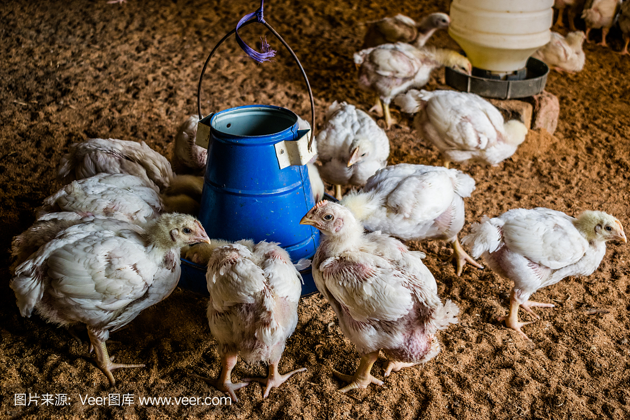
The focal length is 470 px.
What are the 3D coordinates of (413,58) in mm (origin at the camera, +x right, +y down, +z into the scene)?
(987, -1510, 4676)

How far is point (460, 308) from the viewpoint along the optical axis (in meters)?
2.88

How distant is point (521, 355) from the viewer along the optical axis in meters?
2.57

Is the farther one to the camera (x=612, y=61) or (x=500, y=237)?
(x=612, y=61)

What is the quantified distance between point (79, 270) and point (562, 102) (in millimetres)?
5286

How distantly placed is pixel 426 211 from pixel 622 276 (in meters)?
1.46

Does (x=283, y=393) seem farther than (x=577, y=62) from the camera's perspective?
No

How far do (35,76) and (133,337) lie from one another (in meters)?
3.74

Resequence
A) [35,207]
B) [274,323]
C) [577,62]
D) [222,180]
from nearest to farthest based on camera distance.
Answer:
1. [274,323]
2. [222,180]
3. [35,207]
4. [577,62]

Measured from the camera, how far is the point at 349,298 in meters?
2.13

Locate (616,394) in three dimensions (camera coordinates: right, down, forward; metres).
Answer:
(1.50, 0.92, 2.33)

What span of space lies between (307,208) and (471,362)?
1227 millimetres

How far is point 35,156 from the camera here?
385cm

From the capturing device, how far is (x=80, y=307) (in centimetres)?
214

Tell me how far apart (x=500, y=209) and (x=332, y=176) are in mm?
1384

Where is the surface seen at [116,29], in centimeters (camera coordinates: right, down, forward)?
(-267, -243, 631)

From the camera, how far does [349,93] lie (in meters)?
5.48

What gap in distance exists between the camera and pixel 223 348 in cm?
225

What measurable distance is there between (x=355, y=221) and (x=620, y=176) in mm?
3095

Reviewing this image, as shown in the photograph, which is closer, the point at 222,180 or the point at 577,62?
the point at 222,180

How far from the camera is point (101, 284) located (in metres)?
2.09

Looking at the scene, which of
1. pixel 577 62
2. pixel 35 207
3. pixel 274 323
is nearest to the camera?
pixel 274 323

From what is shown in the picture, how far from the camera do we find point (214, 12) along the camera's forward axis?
711 cm
